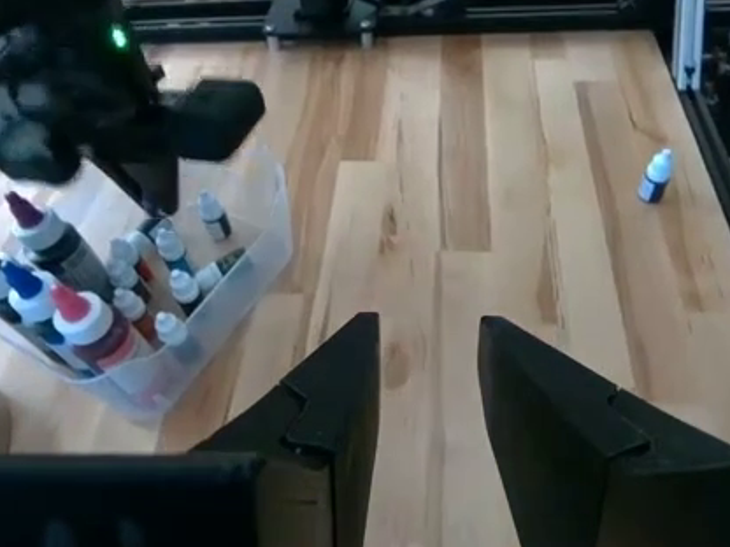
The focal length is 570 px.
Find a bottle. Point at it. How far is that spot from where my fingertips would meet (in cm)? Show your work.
Where the fingertips would meet: pixel (439, 345), depth: about 11.0 cm
Bottle: pixel (60, 255), depth: about 37.3 cm
Ahead = object depth - fingertip depth = 37.3 - 11.0 = 26.3 cm
Right of the fingertips: about -22.6 cm
Down from the fingertips: about -1.3 cm
Total distance = sqrt(ahead^2 + right^2 + down^2) = sqrt(26.3^2 + (-22.6)^2 + (-1.3)^2) = 34.7 cm
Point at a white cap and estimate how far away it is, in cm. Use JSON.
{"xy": [185, 290], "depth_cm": 40.7}
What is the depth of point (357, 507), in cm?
7.9
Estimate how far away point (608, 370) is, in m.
0.384
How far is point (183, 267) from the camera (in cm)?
44.3
